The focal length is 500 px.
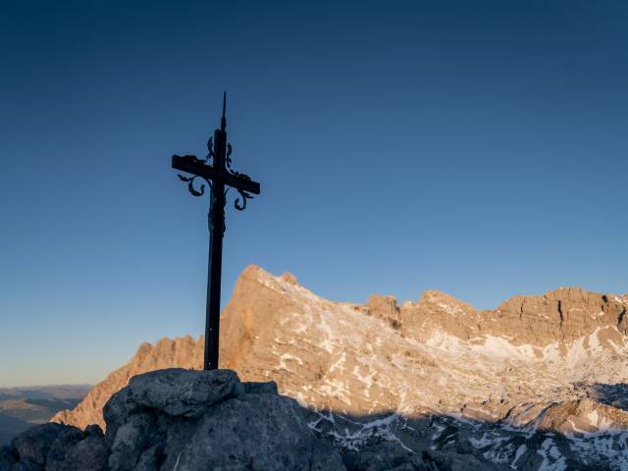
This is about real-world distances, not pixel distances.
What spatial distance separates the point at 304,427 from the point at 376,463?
10.9 ft

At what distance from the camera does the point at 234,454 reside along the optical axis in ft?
35.8

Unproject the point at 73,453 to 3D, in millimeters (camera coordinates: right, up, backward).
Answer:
(-6035, -5469, -12414)

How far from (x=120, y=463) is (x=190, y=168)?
7899mm

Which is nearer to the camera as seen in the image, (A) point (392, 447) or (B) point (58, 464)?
(B) point (58, 464)

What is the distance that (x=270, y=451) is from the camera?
11.2 meters

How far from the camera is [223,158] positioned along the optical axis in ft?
50.5

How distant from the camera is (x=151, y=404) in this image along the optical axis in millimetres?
12047

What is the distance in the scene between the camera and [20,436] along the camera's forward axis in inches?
523

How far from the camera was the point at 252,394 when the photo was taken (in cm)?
1238

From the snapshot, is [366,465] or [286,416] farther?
[366,465]

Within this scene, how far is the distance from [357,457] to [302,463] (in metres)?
3.78

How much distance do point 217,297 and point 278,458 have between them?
16.7 ft

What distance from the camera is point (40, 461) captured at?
12.9m

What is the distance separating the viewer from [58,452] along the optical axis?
42.1 feet

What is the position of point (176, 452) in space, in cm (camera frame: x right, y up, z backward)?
(-318, -501, -1142)

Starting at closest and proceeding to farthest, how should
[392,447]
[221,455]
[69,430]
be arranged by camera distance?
1. [221,455]
2. [69,430]
3. [392,447]

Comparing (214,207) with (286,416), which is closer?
(286,416)

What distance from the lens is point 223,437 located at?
36.6 ft

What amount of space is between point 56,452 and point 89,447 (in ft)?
3.79

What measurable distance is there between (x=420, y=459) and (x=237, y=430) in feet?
20.9

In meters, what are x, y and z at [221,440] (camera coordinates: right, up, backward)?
(-2.08, -4.58, -11.10)

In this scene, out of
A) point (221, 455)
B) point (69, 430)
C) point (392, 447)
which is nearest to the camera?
point (221, 455)
